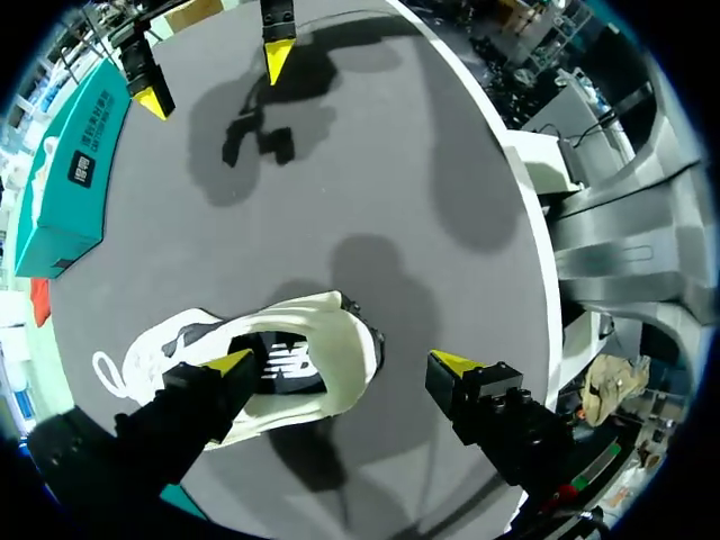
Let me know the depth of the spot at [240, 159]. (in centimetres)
23.3 centimetres.
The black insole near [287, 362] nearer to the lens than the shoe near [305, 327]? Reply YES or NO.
NO.
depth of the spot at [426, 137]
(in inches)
9.8 inches.
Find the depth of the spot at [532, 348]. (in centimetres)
23.8 centimetres.
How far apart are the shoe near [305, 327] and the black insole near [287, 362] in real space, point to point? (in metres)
0.070 metres.
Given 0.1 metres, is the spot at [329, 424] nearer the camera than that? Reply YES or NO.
NO.
